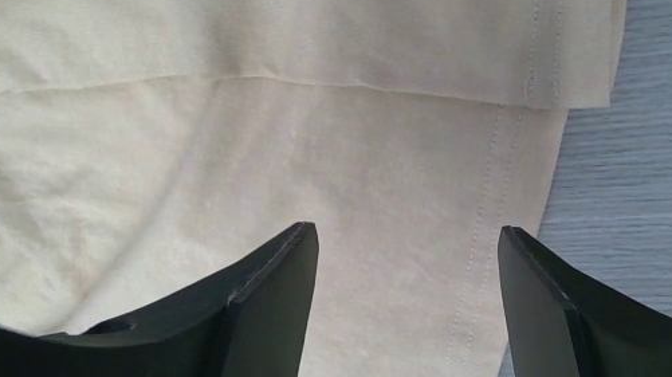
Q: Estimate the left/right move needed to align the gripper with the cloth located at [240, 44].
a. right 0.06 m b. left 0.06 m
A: b
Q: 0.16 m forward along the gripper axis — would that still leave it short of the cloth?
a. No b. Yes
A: a
